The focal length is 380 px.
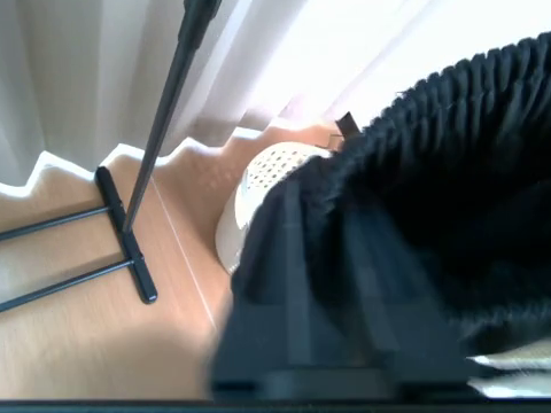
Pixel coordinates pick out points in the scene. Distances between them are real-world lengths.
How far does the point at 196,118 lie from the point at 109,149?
25.8 cm

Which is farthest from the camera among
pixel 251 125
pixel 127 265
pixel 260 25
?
pixel 251 125

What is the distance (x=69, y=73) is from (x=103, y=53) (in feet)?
0.318

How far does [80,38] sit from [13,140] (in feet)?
1.021

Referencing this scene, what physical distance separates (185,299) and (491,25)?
1.186 meters

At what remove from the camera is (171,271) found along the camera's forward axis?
105.7cm

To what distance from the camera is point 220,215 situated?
47.19 inches

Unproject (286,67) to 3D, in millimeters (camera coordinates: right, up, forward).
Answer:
(31, 381, 1014)

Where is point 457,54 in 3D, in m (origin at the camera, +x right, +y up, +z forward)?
(0.588, 0.491, 1.173)

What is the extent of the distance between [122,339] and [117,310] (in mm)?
72

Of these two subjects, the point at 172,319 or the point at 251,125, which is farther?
the point at 251,125

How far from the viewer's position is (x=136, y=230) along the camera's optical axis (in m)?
1.069

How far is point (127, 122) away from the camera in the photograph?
104.1 centimetres

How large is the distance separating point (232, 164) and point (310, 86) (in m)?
0.372

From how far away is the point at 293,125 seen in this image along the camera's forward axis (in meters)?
1.510

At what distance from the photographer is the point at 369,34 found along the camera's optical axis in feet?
3.438

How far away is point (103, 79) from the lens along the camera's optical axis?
0.747m

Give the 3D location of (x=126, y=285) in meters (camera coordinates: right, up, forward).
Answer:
(-0.390, -0.207, 0.993)

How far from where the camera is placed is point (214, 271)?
1.106m

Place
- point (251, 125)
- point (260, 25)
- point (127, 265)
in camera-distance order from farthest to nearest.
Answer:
point (251, 125), point (127, 265), point (260, 25)

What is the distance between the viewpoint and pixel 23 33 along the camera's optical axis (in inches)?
25.23

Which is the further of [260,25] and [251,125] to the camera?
[251,125]

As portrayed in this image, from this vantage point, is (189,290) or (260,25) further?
(189,290)
